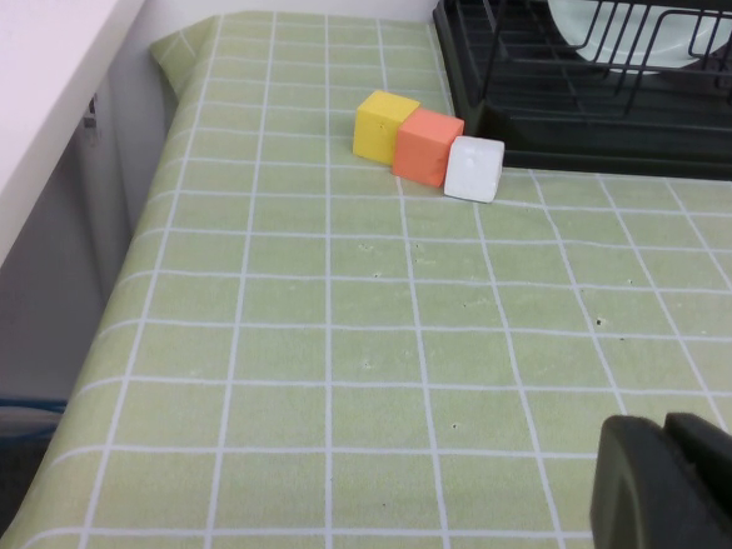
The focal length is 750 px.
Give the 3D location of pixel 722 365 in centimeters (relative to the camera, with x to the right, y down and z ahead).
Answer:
(18.9, 4.9, 40.5)

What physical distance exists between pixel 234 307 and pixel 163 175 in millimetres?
147

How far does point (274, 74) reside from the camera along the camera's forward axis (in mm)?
636

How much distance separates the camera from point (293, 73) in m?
0.638

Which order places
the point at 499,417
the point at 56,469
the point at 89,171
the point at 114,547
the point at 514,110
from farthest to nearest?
1. the point at 89,171
2. the point at 514,110
3. the point at 499,417
4. the point at 56,469
5. the point at 114,547

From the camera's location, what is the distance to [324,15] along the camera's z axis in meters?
0.741

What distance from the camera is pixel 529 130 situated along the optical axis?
53.3cm

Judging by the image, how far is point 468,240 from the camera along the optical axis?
472mm

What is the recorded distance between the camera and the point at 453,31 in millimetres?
677

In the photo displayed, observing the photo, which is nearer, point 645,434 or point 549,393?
point 645,434

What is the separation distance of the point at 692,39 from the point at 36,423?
95.4 cm

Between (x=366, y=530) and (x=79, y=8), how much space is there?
500 mm

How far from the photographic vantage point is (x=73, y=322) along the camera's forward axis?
95.8 centimetres

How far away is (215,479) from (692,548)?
0.271 metres

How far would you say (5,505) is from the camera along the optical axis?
1.088 m

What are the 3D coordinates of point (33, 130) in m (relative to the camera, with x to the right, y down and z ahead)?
(-0.204, -0.088, 0.468)

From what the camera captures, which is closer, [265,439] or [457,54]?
[265,439]

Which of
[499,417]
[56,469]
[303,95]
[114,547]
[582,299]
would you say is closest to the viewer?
[114,547]

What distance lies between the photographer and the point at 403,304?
42.0cm

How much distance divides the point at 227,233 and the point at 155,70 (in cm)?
38.4

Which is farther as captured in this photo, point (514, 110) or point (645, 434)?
point (514, 110)

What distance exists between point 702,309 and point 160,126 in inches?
22.86

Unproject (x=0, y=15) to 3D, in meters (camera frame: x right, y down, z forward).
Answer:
(-0.284, -0.202, 0.594)
